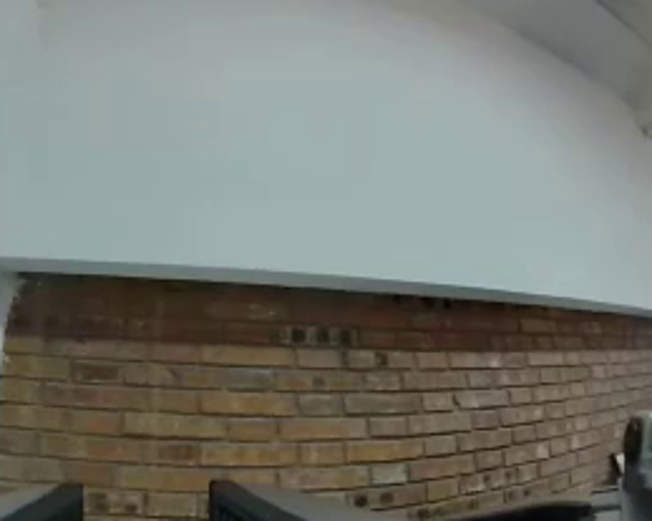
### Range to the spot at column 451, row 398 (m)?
about 1.121 m

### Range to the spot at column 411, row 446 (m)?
about 0.999 m

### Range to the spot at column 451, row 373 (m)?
about 1.155 m

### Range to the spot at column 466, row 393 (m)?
about 1.153 m

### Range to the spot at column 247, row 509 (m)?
about 0.088 m

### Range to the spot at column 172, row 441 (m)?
about 0.726 m

